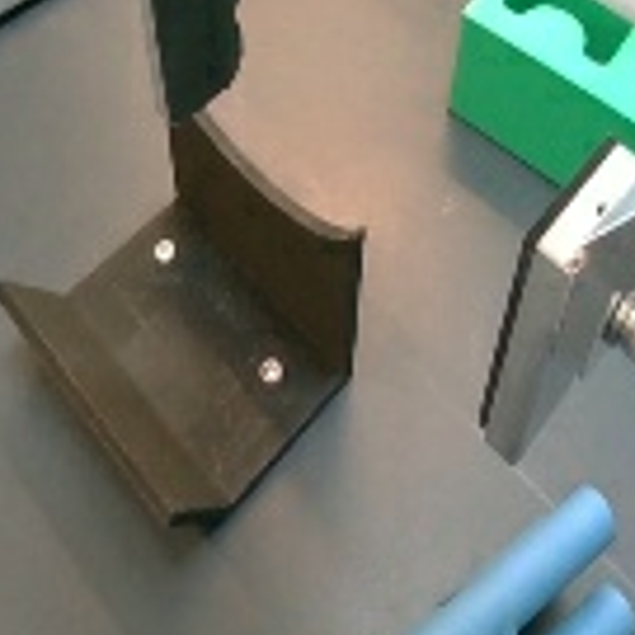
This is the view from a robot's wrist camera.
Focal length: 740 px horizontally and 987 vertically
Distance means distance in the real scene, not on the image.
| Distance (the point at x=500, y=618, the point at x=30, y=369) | 22.7 centimetres |
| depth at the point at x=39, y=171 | 40.1 centimetres |
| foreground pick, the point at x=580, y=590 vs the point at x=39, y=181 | The point at x=580, y=590 |
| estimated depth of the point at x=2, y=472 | 31.5 centimetres |
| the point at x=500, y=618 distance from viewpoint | 23.8 centimetres |
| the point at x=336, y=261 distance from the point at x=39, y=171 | 19.5 centimetres |
